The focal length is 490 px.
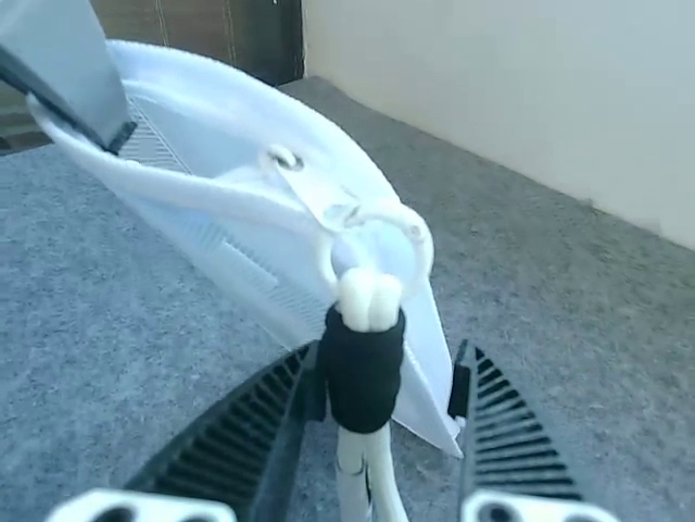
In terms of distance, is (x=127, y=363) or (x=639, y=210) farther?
(x=639, y=210)

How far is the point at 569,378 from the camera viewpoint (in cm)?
30.1

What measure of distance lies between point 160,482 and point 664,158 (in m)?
0.459

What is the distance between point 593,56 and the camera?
41.8 centimetres

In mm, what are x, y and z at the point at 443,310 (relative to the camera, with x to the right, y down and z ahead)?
(59, 35, 347)

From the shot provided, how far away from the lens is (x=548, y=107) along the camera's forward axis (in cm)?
46.9

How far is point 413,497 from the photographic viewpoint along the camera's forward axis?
241 mm

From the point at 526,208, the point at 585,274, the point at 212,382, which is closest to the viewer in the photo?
the point at 212,382

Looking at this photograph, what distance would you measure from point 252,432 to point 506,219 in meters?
0.394

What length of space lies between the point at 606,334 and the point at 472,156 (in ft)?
0.911

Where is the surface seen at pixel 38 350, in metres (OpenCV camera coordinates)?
(-0.200, 0.055, 0.304)

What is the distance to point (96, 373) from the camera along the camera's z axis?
293 mm

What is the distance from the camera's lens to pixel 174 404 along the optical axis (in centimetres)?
27.8

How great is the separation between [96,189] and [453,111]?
37.8cm

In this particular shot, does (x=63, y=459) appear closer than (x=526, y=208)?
Yes

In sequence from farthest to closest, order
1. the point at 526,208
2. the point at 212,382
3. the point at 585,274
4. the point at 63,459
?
the point at 526,208 → the point at 585,274 → the point at 212,382 → the point at 63,459

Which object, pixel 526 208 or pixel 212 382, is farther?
pixel 526 208

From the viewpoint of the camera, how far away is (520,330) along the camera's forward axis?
334mm

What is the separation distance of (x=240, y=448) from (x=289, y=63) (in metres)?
0.734

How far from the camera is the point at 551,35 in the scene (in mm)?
436

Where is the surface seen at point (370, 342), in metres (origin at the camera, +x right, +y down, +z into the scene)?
(0.002, 0.019, 0.114)

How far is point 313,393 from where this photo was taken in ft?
0.376

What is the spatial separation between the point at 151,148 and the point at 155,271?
0.755 feet
